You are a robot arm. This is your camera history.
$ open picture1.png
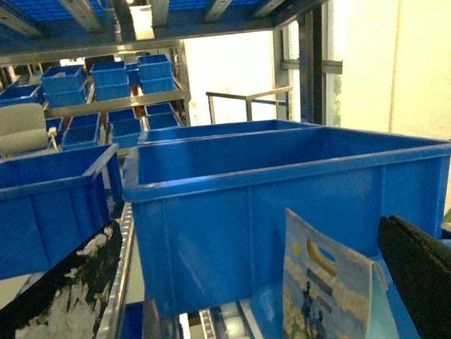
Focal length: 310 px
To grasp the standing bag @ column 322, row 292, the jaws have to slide right.
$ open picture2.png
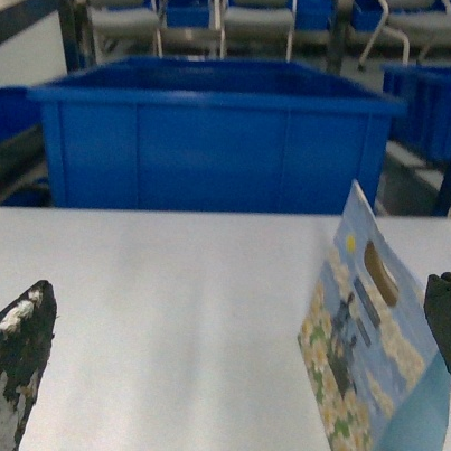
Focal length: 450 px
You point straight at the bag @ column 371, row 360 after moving 8.7 cm right and 14.5 cm down.
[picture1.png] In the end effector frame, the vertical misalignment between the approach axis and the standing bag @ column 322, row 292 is 16.3 cm down.
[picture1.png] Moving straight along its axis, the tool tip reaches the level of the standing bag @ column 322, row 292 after 9.4 cm.
